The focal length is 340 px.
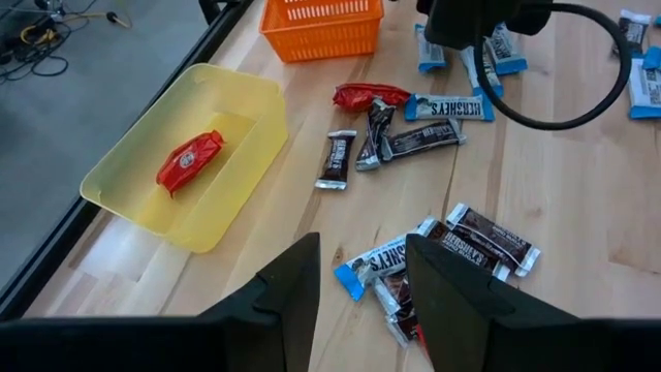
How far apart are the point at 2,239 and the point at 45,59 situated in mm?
1336

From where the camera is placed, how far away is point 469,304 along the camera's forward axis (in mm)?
66

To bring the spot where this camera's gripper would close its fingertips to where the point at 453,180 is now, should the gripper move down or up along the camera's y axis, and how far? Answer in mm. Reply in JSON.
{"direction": "up", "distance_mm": 28}

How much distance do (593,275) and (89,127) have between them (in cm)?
214.8

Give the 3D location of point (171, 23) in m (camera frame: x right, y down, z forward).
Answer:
(-1.045, -1.075, 2.146)

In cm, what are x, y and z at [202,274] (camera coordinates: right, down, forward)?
(-12.3, 8.0, 31.4)

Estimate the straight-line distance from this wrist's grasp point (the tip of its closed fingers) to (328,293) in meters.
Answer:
0.19

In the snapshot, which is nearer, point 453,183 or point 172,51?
point 453,183

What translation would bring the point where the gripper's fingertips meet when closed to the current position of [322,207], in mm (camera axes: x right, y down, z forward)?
(-21, -1, 223)

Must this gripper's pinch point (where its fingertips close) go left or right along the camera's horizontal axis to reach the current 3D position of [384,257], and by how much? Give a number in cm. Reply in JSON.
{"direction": "right", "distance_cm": 3.3}

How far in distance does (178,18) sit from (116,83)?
0.61 meters

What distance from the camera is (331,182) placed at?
0.34 m

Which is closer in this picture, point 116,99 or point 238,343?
point 238,343

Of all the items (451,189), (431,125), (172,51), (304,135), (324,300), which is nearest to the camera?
(324,300)

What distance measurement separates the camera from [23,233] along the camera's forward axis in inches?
57.63

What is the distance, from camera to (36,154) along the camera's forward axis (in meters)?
1.71

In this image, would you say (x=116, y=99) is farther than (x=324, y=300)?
Yes

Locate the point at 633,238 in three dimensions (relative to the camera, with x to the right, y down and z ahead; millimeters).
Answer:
(249, 40, 274)

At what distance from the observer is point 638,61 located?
14.05 inches

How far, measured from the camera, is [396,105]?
0.38 meters

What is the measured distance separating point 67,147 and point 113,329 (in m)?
2.15

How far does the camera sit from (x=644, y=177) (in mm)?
300

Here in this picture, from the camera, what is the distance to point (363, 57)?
0.44 meters

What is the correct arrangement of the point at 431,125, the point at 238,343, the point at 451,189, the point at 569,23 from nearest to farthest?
the point at 238,343 → the point at 451,189 → the point at 431,125 → the point at 569,23

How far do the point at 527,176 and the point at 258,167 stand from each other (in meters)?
0.26

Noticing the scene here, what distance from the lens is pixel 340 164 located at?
13.49 inches

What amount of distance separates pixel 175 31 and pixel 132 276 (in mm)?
2222
